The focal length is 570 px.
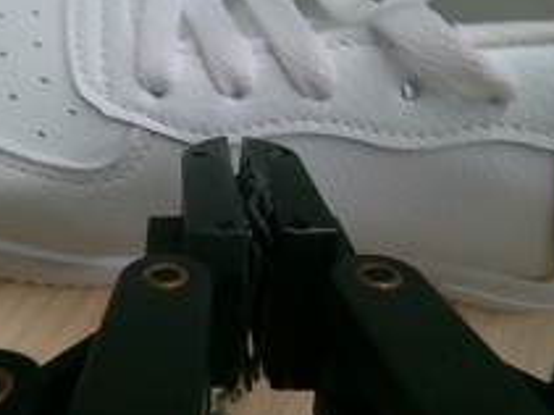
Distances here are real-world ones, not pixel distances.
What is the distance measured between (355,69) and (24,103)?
3.02 inches

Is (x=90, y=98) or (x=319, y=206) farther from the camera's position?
(x=90, y=98)

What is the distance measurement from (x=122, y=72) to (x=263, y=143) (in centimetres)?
4.2

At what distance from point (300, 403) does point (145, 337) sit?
0.122 meters

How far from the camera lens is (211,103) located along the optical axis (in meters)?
0.129

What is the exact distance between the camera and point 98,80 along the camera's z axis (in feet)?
0.410

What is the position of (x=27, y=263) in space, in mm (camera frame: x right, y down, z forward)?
(-65, 15, 141)

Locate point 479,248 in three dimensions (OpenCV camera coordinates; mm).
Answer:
(53, 11, 166)

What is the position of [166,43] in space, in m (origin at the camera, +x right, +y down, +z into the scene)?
(-0.025, -0.038, 0.127)

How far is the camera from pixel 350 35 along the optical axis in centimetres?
13.6

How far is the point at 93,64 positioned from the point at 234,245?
70 millimetres

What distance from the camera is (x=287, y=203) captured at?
8.7 centimetres

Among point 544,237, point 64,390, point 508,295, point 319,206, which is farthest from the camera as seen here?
point 508,295

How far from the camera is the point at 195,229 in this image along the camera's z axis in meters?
0.079

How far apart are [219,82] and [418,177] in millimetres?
55

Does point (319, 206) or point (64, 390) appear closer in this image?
point (64, 390)

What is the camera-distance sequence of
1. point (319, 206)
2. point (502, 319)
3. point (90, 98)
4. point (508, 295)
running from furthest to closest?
point (502, 319) → point (508, 295) → point (90, 98) → point (319, 206)

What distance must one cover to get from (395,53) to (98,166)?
0.241 feet

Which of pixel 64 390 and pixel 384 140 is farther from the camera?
pixel 384 140

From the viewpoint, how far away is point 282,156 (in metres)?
0.103

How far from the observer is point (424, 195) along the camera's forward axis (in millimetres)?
150

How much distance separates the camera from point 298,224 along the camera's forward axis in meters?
0.081

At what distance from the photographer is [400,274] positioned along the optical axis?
0.256 feet
